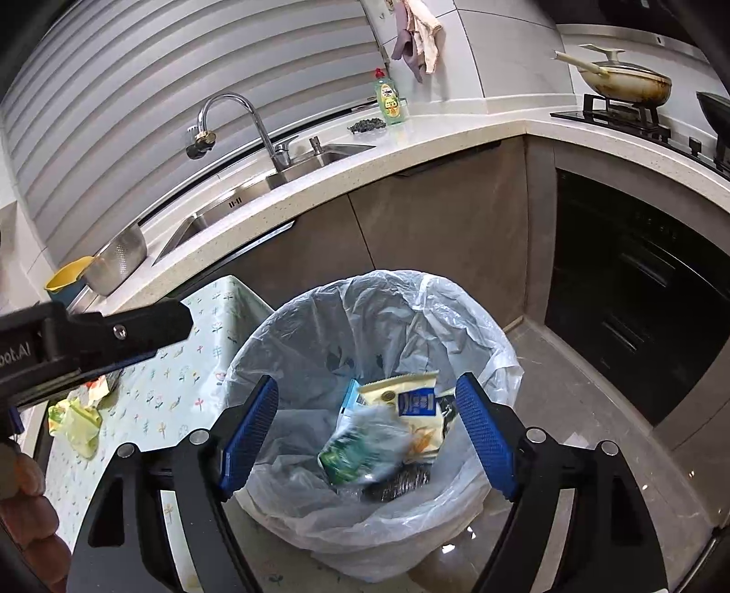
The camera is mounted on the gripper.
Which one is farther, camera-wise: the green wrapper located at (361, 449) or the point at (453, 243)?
point at (453, 243)
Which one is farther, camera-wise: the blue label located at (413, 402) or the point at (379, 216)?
point at (379, 216)
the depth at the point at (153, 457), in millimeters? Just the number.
62
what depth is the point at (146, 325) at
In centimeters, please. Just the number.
8
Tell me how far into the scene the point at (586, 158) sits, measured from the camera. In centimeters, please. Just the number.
43
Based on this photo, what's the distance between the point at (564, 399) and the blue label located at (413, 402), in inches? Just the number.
32
